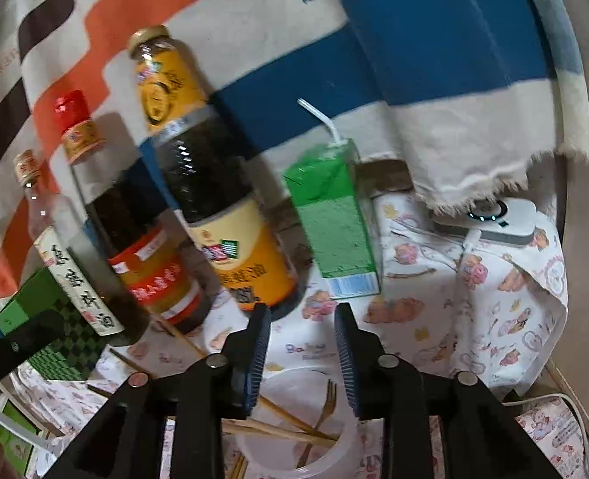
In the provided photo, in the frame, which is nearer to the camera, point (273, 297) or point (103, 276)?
point (273, 297)

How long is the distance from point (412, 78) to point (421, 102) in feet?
0.039

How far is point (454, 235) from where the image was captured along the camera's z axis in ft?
0.643

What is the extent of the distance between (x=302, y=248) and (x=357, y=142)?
126mm

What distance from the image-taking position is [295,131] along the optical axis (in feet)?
0.657

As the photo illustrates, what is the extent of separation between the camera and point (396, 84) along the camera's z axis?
101mm

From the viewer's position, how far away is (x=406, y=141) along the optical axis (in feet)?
0.384

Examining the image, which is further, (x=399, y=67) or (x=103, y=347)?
(x=103, y=347)

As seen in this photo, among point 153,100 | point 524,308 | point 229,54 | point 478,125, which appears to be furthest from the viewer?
point 524,308

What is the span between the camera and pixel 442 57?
0.081 m

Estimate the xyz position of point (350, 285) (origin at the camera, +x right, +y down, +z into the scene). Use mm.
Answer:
(42, 34, 194)

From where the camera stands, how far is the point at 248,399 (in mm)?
67

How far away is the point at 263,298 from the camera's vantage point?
200 mm

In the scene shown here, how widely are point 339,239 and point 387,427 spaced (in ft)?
0.434

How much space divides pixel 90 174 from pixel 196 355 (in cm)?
18.9

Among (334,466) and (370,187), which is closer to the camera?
(334,466)

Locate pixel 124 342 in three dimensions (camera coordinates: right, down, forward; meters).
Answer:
(-0.203, 0.121, 0.253)

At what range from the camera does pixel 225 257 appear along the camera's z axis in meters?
0.182

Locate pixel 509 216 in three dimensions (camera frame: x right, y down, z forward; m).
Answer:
(0.182, -0.020, 0.171)

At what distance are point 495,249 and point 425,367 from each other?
0.134 metres

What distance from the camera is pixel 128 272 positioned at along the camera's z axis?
0.203m

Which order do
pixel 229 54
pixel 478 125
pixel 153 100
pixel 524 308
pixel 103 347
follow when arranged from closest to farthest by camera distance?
pixel 478 125
pixel 153 100
pixel 229 54
pixel 524 308
pixel 103 347
